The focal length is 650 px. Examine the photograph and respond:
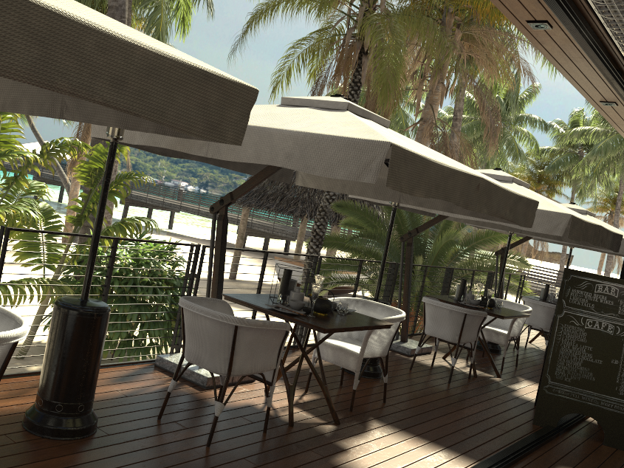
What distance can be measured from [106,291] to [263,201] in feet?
62.1

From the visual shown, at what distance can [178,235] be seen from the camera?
147 ft

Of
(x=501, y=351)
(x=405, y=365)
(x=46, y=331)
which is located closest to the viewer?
(x=405, y=365)

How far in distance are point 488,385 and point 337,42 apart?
10.3 meters

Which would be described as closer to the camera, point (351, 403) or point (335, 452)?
point (335, 452)

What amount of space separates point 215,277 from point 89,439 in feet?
6.21

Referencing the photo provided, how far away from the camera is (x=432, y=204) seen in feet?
18.3

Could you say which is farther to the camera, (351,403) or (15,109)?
(351,403)

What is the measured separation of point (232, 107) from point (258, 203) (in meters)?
21.7

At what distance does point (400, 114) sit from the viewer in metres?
44.6

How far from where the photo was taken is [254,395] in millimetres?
4985

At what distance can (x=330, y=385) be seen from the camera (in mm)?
5697

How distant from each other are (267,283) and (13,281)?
725 inches

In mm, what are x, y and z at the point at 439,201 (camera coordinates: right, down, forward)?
(1074, -277, 5531)

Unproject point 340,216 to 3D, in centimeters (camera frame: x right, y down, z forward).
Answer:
(99, -62, 2320)

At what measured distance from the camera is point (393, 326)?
208 inches

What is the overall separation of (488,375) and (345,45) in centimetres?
841

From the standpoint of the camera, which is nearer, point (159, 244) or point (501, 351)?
point (501, 351)

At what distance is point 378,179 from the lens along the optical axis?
232 inches

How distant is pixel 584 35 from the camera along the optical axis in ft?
14.2

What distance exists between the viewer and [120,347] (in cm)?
1066

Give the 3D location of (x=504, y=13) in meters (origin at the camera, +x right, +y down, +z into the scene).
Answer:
(1.26, -1.44, 4.28)

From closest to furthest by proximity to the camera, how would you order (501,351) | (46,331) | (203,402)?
(203,402)
(501,351)
(46,331)
